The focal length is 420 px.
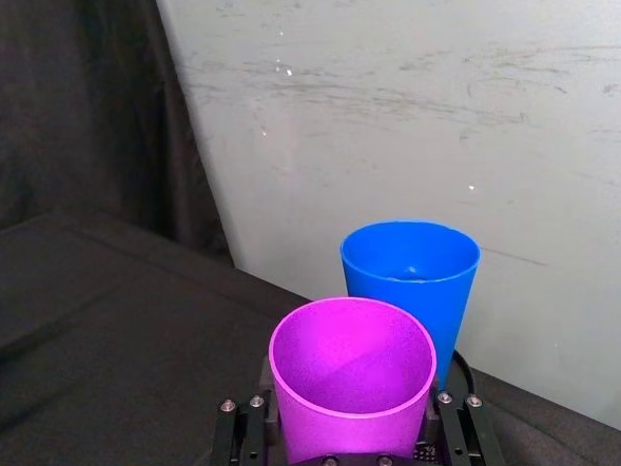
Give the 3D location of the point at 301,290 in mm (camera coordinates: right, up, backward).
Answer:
(-21, -131, -946)

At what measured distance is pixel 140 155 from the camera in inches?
32.70

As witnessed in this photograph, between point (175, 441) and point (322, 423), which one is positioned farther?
point (175, 441)

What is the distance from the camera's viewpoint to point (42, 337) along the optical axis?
0.439 m

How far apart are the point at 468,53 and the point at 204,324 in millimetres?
436

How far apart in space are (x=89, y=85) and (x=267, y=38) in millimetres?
327

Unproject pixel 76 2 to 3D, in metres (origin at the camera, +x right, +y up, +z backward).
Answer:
(-0.389, 0.383, -0.690)

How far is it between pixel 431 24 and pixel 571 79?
17.5 cm

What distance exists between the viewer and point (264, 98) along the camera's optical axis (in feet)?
2.482

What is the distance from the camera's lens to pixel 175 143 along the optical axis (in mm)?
872

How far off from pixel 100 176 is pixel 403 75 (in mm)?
574

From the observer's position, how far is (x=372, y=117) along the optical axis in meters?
0.619

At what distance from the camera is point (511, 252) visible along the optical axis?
0.566 meters

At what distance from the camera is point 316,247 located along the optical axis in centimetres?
84.2

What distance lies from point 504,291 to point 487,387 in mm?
307

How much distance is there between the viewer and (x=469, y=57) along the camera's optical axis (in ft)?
1.615

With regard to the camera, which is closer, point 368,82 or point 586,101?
point 586,101

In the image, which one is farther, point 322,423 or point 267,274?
point 267,274

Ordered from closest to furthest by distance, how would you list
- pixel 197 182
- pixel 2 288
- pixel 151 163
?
pixel 2 288
pixel 151 163
pixel 197 182

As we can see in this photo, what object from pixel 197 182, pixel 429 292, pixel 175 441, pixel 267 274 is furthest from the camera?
pixel 267 274

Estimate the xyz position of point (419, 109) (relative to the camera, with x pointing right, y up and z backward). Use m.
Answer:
(0.149, 0.169, -0.564)

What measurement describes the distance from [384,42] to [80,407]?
542 mm

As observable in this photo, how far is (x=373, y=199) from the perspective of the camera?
2.262 feet
